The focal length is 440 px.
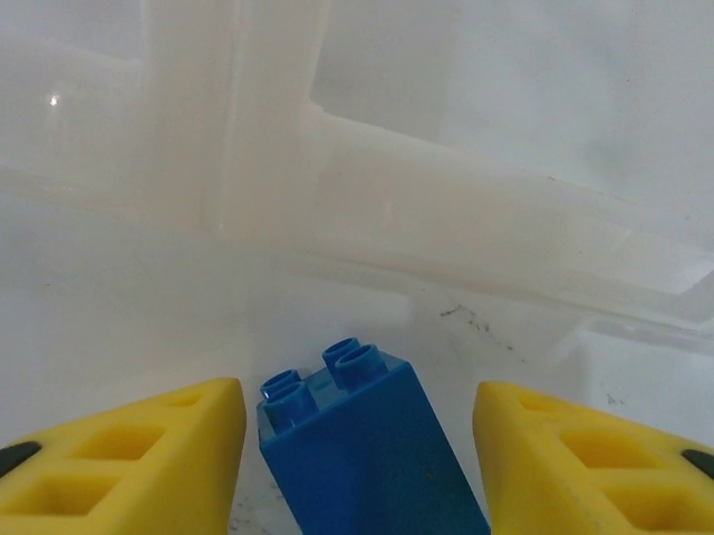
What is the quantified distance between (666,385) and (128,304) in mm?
157

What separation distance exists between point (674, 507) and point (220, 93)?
11.6cm

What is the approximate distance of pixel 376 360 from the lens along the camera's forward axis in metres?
0.087

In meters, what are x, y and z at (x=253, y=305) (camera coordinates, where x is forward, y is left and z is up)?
(0.107, 0.025, -0.010)

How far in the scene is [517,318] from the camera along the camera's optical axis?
0.125 metres

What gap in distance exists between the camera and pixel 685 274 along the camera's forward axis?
5.53 inches

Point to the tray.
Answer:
(446, 222)

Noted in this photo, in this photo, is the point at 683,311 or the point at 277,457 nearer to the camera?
the point at 277,457

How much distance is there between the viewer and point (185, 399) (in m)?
0.081

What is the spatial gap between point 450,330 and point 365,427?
0.155ft

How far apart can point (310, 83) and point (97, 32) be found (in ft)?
0.165

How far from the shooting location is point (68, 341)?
97 mm

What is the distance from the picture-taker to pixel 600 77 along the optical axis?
0.135 m

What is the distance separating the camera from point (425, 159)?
119 mm

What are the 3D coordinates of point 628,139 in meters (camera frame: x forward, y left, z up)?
(0.134, -0.085, 0.039)

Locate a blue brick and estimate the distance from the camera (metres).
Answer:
(368, 474), 0.080 metres

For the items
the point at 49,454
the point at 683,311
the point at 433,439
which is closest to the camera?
the point at 49,454

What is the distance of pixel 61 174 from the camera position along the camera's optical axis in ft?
0.325

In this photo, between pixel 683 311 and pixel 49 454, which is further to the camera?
pixel 683 311
